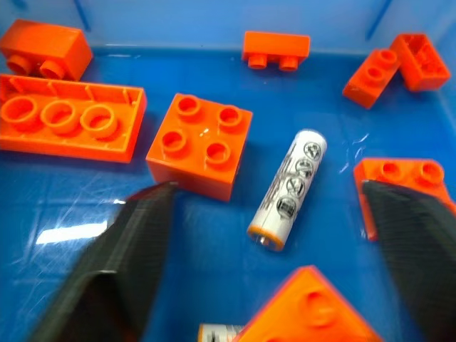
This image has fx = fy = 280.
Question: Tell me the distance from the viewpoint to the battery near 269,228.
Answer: 0.10 metres

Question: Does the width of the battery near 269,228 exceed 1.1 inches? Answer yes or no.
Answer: No

